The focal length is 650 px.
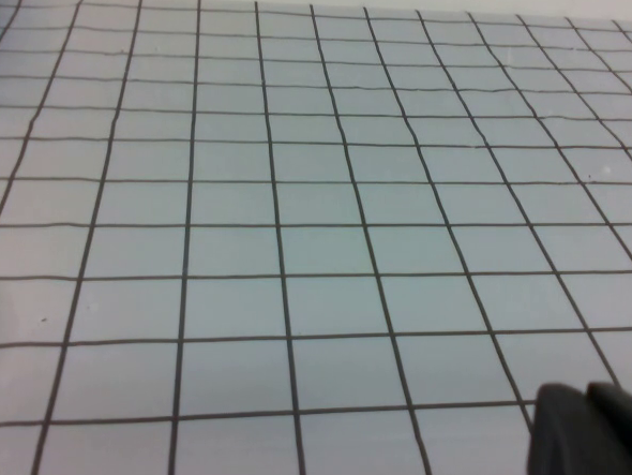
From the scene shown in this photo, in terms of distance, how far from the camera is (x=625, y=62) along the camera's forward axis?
54.6 cm

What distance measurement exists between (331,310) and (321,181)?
0.101 metres

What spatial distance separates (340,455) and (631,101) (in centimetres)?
38.8

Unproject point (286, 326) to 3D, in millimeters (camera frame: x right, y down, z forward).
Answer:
(-13, 40, 292)

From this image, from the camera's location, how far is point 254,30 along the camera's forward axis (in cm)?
51.8

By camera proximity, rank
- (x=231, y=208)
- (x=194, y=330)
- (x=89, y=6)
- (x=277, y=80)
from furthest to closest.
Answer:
1. (x=89, y=6)
2. (x=277, y=80)
3. (x=231, y=208)
4. (x=194, y=330)

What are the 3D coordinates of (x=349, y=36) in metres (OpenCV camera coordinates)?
(0.027, -0.162, 0.528)

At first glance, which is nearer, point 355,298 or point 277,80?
point 355,298

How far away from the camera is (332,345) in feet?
0.940

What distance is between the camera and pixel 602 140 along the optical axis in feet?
1.471

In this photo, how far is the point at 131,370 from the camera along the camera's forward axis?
26.6cm

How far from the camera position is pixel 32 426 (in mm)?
243

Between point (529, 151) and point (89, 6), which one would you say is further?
point (89, 6)

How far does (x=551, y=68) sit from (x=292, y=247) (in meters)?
0.310

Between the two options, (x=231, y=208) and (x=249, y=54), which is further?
(x=249, y=54)

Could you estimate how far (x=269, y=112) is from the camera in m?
0.430

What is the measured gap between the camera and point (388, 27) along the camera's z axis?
0.549 metres

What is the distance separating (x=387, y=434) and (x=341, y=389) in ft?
0.087

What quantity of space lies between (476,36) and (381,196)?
0.251 meters

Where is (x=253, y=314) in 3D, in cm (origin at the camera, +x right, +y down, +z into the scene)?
(-2.9, 3.5, 29.5)

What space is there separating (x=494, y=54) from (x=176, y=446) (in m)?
0.419

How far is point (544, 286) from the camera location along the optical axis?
1.087 ft

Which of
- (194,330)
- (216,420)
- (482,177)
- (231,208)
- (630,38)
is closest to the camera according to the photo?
(216,420)
